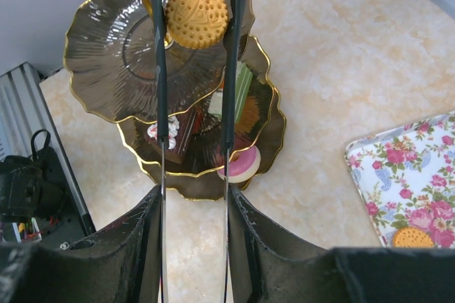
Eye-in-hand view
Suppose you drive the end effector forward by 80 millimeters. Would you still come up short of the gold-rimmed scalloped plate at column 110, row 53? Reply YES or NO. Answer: YES
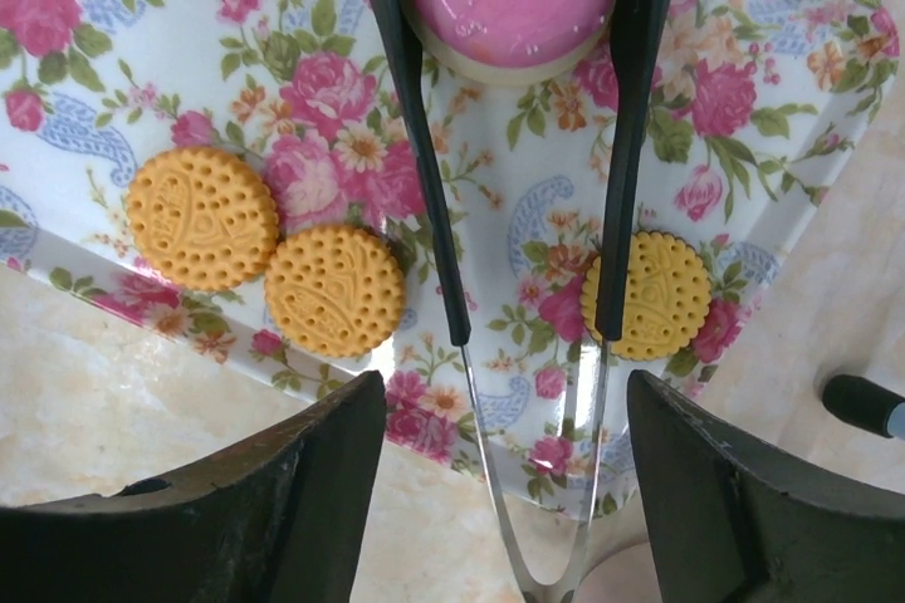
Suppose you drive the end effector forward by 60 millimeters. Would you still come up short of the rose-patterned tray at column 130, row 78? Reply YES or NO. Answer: YES
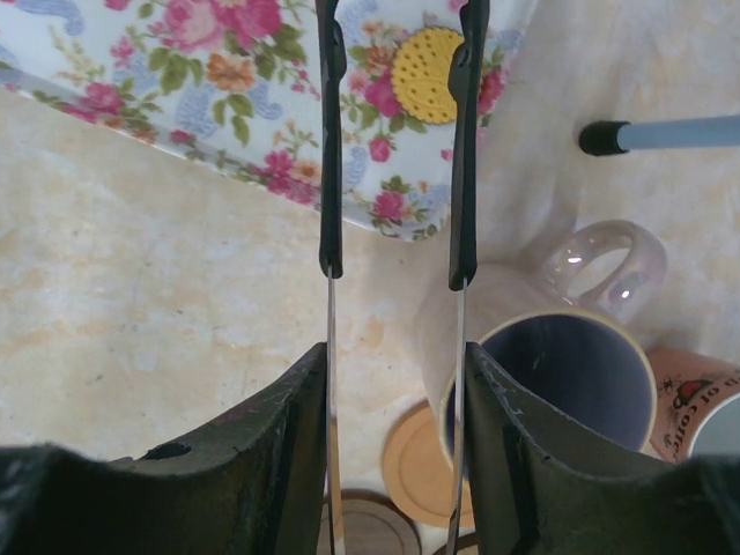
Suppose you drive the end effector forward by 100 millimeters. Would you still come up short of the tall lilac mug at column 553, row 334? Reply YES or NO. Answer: NO
